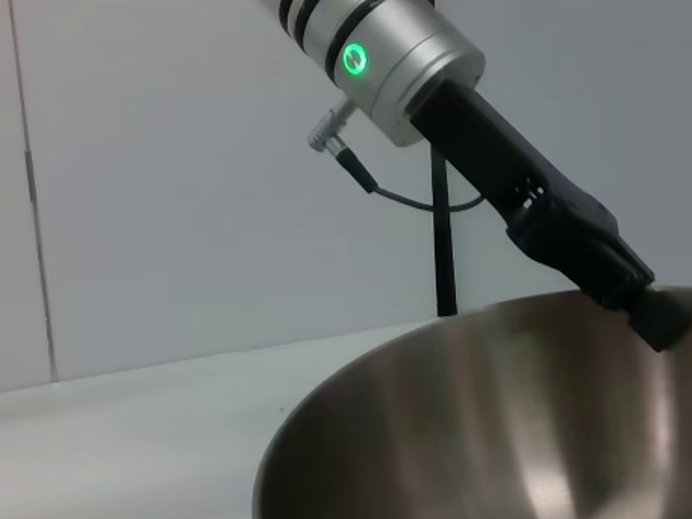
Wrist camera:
how far away is the spot at pixel 28,200 from the camera in this shot Answer: Roughly 0.803 m.
Estimate depth: the spot at pixel 103,85. Answer: Roughly 0.817 m.
Depth ordering question: the spot at pixel 489,14 in front of the spot at pixel 651,90 relative to the camera? Answer: No.
does the spot at pixel 689,100 sit closer to the lens than the spot at pixel 299,153 does Answer: Yes.
Let me know the depth of the spot at pixel 253,153. Answer: Roughly 0.892 m.
Give an estimate of the distance between the spot at pixel 103,85 and the spot at pixel 489,14. Answer: Roughly 0.365 m.
What's the spatial distance between the spot at pixel 253,153 and the spot at pixel 28,200? Answer: Roughly 0.214 m.
